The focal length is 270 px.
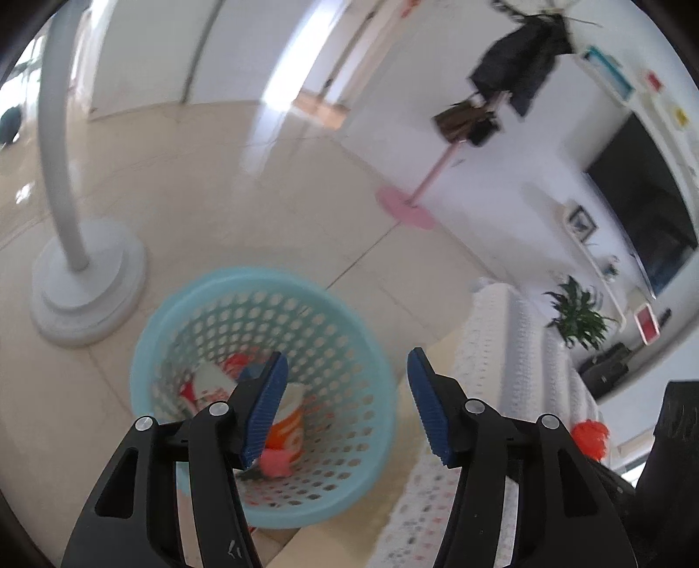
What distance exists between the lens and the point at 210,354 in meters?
0.36

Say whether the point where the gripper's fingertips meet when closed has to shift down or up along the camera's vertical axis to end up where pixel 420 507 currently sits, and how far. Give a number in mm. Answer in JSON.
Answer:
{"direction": "down", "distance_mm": 149}

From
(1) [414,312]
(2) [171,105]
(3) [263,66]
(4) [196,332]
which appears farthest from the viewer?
(3) [263,66]

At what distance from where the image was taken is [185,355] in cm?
29.3

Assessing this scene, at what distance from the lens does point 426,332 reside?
36.83 inches

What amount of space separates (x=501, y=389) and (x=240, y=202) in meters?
0.96

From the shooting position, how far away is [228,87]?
1322mm

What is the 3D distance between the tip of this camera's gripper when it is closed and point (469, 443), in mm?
76

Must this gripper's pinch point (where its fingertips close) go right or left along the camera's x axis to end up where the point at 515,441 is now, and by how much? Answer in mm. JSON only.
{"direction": "right", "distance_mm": 51}

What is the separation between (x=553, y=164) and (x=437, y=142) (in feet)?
2.41

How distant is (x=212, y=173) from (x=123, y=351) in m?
0.78

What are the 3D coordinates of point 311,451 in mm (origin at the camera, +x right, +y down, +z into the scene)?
(-55, 232, 332)

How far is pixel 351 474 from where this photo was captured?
23.1 cm

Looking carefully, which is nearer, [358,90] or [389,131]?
[389,131]

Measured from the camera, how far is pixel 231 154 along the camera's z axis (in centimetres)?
105.2

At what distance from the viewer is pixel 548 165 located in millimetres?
1124

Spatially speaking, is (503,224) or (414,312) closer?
(414,312)

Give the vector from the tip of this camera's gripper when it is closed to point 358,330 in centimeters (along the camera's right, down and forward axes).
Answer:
(1.0, 1.6, 19.4)

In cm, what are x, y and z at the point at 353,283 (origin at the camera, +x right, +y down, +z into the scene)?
(1.1, -1.8, 90.7)

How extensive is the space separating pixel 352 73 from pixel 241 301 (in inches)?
127.50

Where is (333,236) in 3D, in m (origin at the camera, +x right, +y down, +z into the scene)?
(-0.063, -0.201, 1.018)

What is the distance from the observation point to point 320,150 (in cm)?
149.4

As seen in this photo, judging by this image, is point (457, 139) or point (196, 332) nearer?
point (196, 332)

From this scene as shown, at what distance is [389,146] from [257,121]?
34.13 inches

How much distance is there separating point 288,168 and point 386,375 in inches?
46.13

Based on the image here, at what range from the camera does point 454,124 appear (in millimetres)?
1023

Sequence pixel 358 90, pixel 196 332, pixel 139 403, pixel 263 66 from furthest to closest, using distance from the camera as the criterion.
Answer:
pixel 358 90 > pixel 263 66 > pixel 196 332 > pixel 139 403
